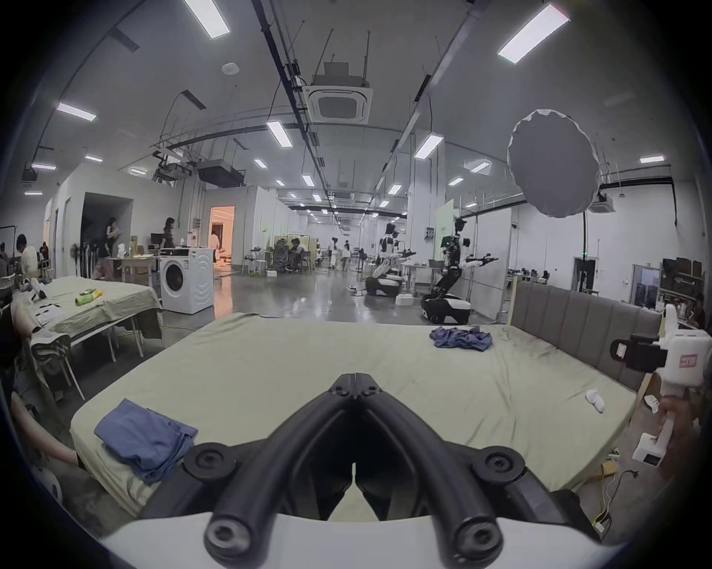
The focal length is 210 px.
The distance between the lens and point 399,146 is 531 centimetres.
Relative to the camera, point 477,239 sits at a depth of 336 centimetres.
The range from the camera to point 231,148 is 581 centimetres.
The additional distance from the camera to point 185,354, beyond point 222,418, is 23 centimetres.
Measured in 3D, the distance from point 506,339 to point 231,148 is 904 centimetres.
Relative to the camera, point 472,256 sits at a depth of 317 centimetres.
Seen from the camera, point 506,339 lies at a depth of 102 centimetres.
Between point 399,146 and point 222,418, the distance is 684 centimetres.
